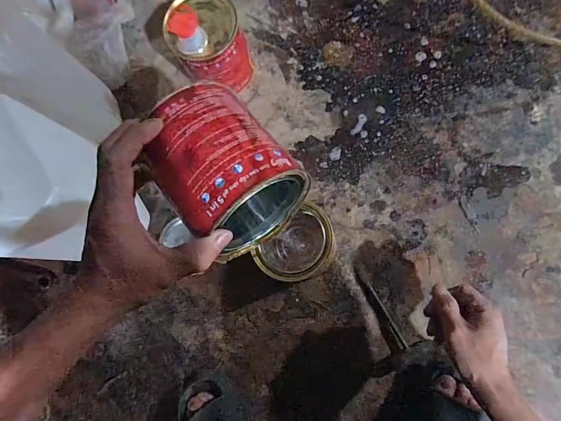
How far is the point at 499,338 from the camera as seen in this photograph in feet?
1.19

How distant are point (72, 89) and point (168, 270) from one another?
0.42 meters

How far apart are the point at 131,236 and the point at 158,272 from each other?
33 millimetres

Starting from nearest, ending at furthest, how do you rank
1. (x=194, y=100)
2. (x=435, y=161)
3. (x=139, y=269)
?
(x=139, y=269)
(x=194, y=100)
(x=435, y=161)

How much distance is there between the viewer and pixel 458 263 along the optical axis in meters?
0.53

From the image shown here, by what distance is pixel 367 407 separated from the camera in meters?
0.51

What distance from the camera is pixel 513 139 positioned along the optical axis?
0.55m

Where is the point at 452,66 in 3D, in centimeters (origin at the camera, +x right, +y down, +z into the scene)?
(29.1, -24.0, 58.0)

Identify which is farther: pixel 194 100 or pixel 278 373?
pixel 278 373

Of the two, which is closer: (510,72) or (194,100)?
(194,100)

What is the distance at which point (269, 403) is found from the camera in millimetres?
536

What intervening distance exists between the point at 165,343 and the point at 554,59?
796 millimetres

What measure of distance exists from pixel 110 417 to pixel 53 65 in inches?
22.09

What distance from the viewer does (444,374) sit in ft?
1.56

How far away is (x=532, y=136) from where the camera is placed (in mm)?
545

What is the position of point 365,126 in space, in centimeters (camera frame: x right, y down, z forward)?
(14.6, -14.0, 58.7)

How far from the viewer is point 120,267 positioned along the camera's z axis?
0.26m

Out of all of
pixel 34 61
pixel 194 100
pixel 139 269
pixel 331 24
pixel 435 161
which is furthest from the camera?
pixel 331 24

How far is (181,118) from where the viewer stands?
0.28 metres

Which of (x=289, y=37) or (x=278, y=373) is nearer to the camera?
(x=278, y=373)

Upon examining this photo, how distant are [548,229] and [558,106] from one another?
20.2 centimetres

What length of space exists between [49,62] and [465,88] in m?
0.63

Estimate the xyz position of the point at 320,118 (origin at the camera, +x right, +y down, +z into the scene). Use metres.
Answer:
(0.072, -0.158, 0.606)
